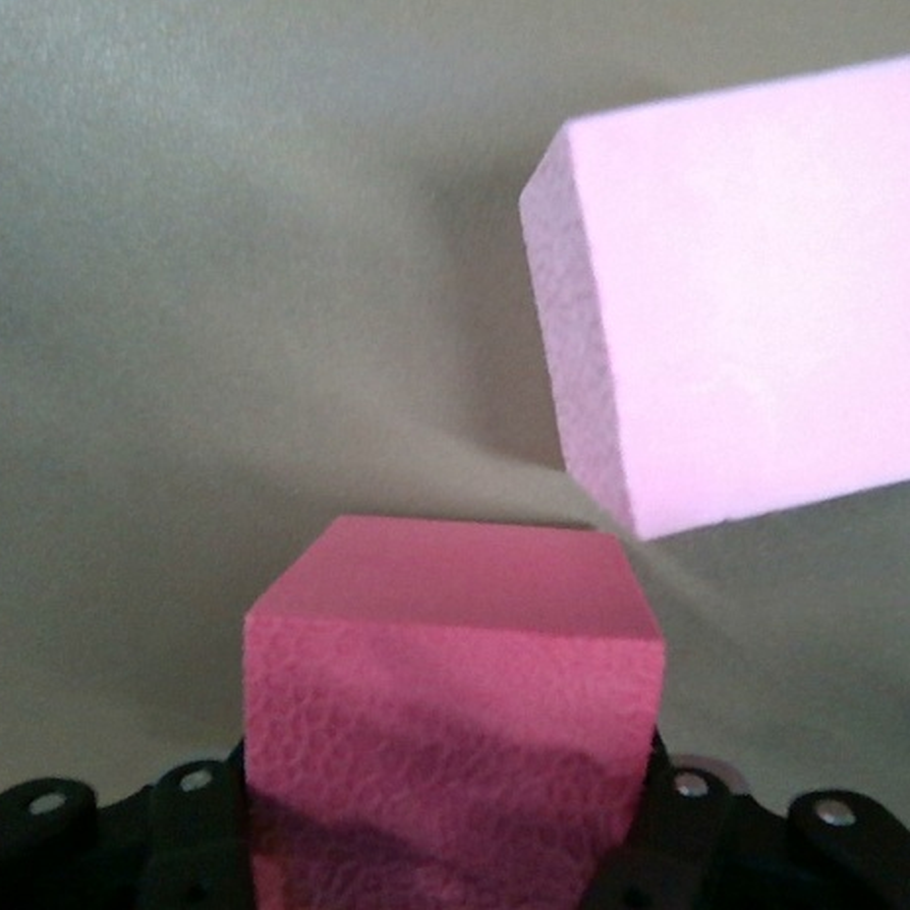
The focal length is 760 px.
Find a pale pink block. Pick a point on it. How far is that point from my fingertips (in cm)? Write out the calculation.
Where the fingertips would meet: at (463, 734), depth ≈ 16.4 cm
Pale pink block: at (773, 276), depth ≈ 10.4 cm
Ahead = object depth − fingertip depth = 10.4 − 16.4 = -6.0 cm
Right of the fingertips ≈ 4.6 cm
Down from the fingertips ≈ -8.6 cm
Straight-line distance = √(ahead² + right² + down²) = √((-6.0)² + 4.6² + (-8.6)²) = 11.5 cm
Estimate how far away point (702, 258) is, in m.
0.103
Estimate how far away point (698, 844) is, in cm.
9.8
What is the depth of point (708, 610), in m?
0.174
